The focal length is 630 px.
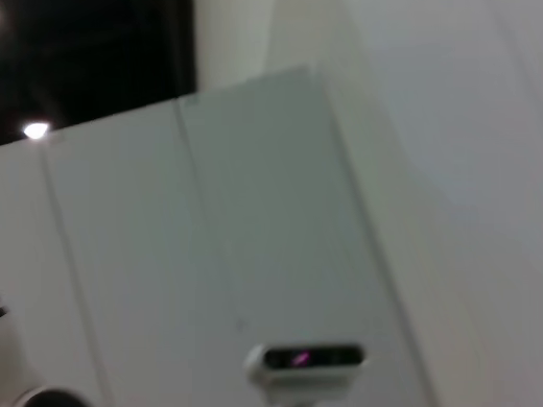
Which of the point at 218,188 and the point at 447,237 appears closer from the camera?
the point at 447,237

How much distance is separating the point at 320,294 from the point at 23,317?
652 millimetres

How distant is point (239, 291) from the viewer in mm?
1374

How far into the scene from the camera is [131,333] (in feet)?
4.48

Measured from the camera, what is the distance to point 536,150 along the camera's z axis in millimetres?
759

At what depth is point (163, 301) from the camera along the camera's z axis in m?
1.38

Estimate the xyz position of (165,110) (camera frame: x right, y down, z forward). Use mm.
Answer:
(-247, -217, 1471)

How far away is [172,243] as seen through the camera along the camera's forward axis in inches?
55.28

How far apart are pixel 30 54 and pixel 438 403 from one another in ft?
15.31

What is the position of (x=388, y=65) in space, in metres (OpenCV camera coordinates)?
(0.197, -0.232, 1.078)

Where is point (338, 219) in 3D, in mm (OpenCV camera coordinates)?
(148, 36, 1394)

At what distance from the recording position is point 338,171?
1.42 metres

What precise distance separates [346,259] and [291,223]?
14.2 cm

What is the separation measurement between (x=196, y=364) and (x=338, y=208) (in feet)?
1.51

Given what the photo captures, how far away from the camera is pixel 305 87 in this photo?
145.1cm

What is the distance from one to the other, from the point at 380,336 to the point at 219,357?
0.34 meters

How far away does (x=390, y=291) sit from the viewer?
1.36m

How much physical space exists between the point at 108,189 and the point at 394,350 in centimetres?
72.5

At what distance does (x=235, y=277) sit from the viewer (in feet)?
4.53

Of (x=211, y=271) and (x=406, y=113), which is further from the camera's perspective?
(x=211, y=271)
